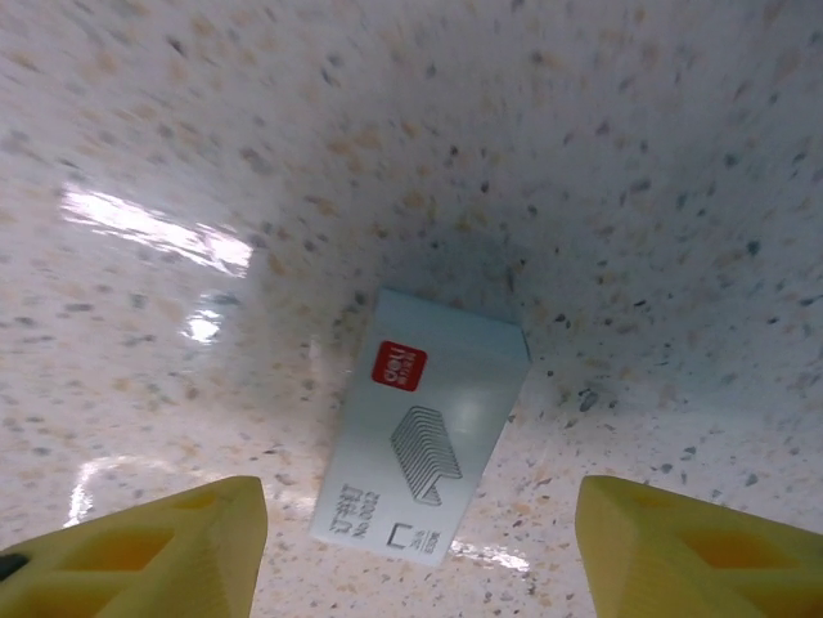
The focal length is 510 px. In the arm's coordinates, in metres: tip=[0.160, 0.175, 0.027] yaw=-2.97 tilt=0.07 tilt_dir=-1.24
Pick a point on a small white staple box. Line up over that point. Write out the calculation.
Small white staple box: pixel (418, 444)
Going straight down, the gripper lands at: (421, 474)
Gap right in the picture ≈ -0.001 m
Gap up in the picture ≈ 0.006 m
Picture right, in the arm's axes = (cos(yaw), sin(yaw)) = (cos(-2.97), sin(-2.97)) = (-0.985, -0.171)
Picture up, in the arm's axes = (-sin(yaw), cos(yaw)) = (0.171, -0.985)
Move = gap right · picture right + gap up · picture up = -0.001 · (-0.985, -0.171) + 0.006 · (0.171, -0.985) = (0.002, -0.006) m
New position = tip + move = (0.160, 0.175) + (0.002, -0.006) = (0.162, 0.169) m
Length of the move = √(0.002² + (-0.006)²) = 0.006 m
Lined up before the move (within 0.02 m)? 0.006 < 0.02, so yes
